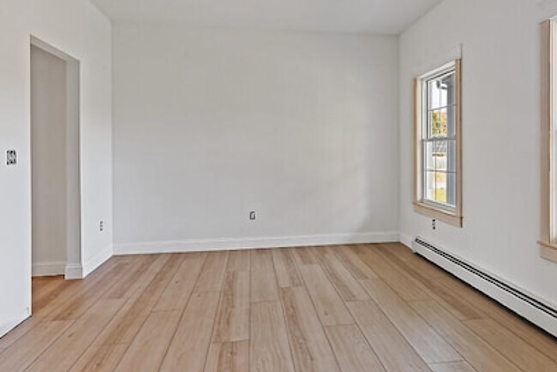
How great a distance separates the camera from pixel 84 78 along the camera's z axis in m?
4.43

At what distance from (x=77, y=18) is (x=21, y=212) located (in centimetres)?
197

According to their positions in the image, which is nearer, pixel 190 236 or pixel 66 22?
pixel 66 22

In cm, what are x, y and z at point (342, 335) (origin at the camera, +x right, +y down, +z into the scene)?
(42, 95, 285)

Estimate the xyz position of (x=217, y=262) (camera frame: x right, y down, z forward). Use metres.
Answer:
(-0.63, 0.82, 4.89)

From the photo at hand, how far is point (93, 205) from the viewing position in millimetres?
4749

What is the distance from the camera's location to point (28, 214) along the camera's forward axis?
3417 millimetres

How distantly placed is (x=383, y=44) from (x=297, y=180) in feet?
6.92

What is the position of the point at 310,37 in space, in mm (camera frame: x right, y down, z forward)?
(417, -1881, 5414)

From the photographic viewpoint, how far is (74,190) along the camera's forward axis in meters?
4.40

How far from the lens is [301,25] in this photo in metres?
5.12

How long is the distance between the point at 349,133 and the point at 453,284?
244cm

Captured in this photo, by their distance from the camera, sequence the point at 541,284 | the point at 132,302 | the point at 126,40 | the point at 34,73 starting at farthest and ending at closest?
the point at 126,40
the point at 34,73
the point at 132,302
the point at 541,284

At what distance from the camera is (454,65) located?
157 inches

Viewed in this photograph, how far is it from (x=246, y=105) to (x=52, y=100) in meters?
2.02

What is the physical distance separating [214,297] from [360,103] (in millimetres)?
3094

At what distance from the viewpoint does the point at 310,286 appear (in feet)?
12.9

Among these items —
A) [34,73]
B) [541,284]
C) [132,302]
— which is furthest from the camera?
[34,73]

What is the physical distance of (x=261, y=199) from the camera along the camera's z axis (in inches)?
217

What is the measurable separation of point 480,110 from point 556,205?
3.80ft

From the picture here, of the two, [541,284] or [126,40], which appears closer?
[541,284]

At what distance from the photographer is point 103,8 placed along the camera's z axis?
4736mm

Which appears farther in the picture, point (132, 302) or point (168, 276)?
point (168, 276)
